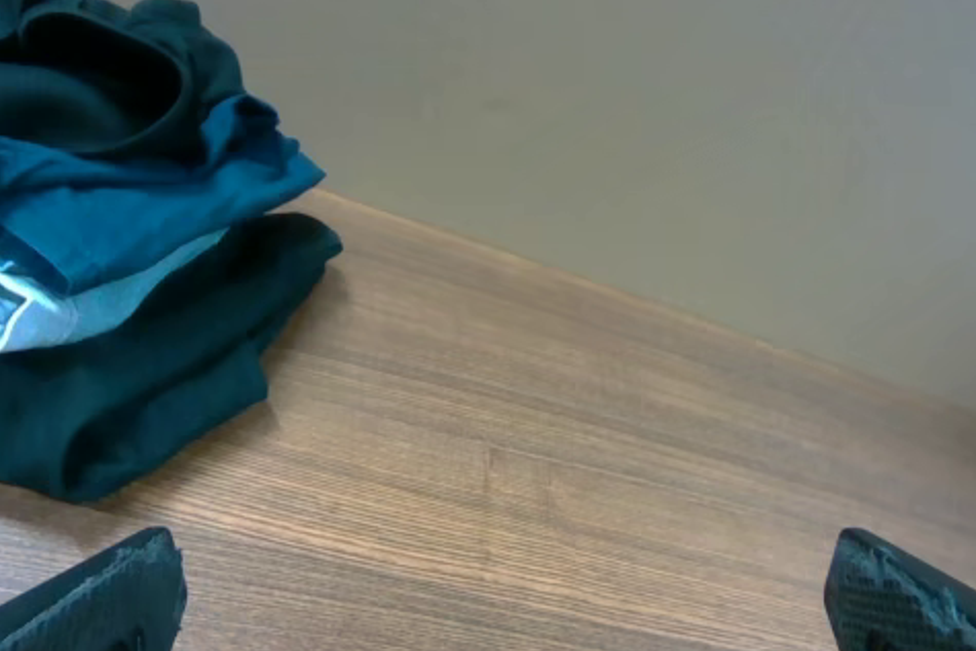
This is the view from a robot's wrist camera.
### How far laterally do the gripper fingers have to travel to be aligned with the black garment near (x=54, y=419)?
Left: 0.168 m.

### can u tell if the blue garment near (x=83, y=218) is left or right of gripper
Left.

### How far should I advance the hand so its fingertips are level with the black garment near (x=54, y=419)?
0.133 m.

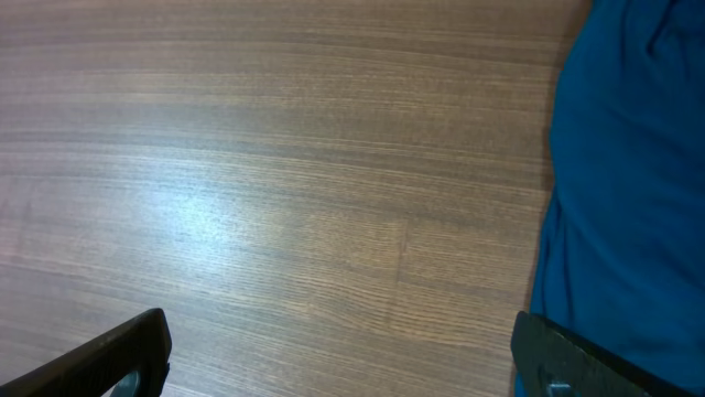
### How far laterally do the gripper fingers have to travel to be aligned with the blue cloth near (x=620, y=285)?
Right: 0.198 m.

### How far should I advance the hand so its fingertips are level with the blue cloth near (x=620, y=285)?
0.139 m.

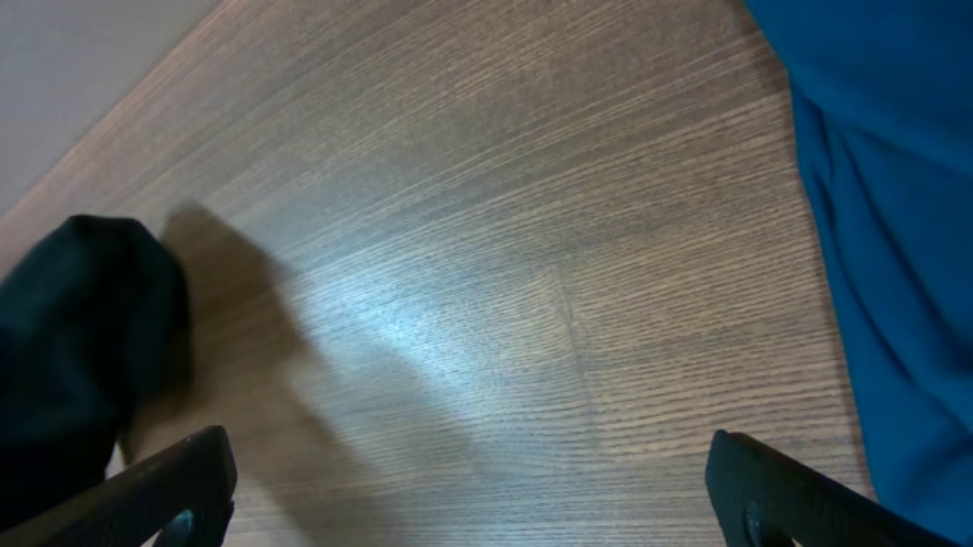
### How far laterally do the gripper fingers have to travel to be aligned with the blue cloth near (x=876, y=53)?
Right: 0.140 m.

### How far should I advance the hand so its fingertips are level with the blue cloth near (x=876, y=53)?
0.119 m.

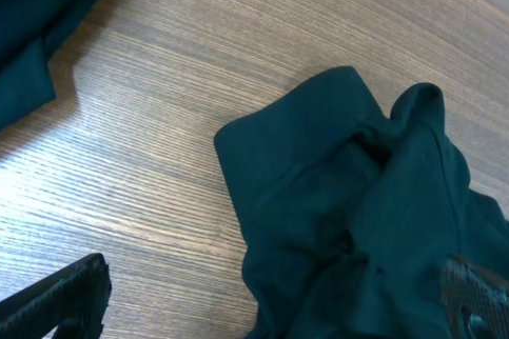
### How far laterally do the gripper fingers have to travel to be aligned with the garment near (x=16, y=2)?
Left: 0.146 m.

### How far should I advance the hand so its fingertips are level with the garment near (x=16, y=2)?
0.135 m.

